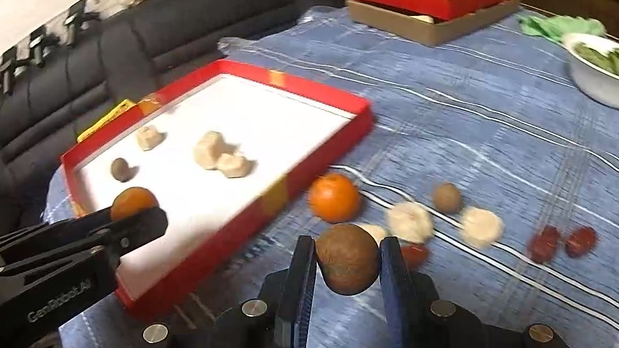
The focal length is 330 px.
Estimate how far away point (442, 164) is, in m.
0.260
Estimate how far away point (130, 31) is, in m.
0.962
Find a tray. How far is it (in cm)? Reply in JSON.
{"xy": [297, 89], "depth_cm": 35.6}
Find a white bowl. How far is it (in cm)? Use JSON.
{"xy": [611, 86], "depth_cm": 27.4}
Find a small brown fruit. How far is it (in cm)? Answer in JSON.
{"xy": [447, 198], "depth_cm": 21.6}
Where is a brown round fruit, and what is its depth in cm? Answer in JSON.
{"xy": [348, 259], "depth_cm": 11.0}
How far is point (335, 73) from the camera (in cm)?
40.9
